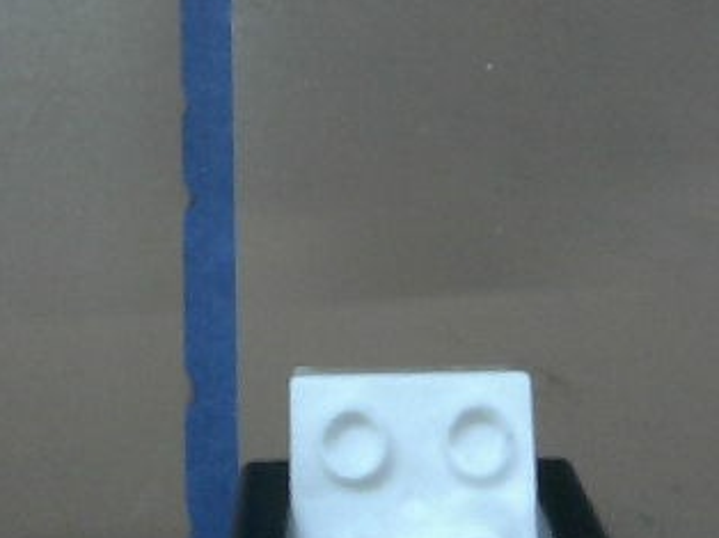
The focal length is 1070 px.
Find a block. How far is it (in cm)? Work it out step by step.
Position in the image: (411, 536)
Edges: (291, 501), (534, 501)
Apparent span = 534 - 291 = 243 px
Actual span ~ 3.2 cm
Distance = focal length * actual span / apparent span = 1070 * 3.2 / 243 = 14.1 cm
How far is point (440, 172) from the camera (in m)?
0.210
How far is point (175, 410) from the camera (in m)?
0.201
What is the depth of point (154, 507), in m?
0.199
